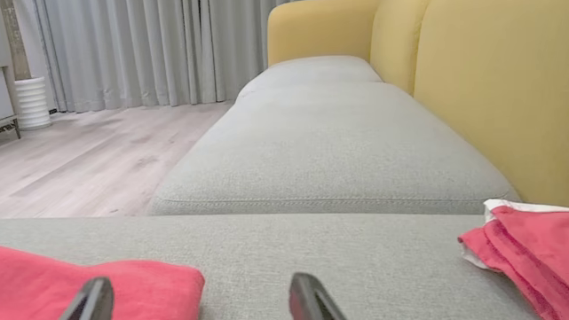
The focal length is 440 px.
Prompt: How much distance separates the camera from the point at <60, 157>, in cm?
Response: 231.9

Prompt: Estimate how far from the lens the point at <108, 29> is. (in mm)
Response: 3721

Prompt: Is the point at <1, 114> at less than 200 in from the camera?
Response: Yes

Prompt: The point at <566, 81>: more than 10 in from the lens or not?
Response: Yes

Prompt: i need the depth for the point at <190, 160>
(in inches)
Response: 31.1

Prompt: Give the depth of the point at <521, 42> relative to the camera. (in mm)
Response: 790

